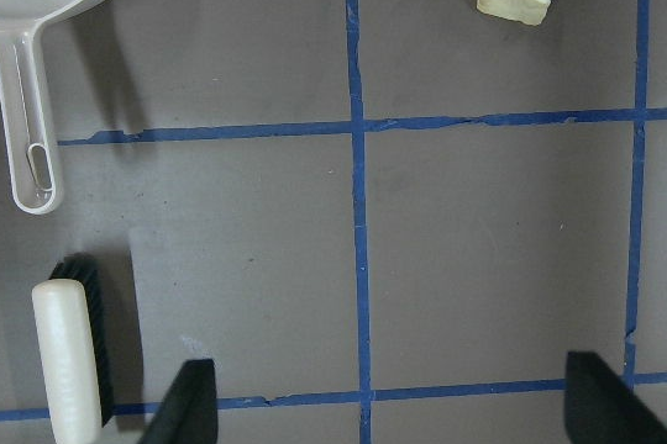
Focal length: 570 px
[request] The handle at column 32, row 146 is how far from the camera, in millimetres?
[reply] 392 mm
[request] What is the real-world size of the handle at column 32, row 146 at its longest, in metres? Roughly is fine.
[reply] 0.13 m
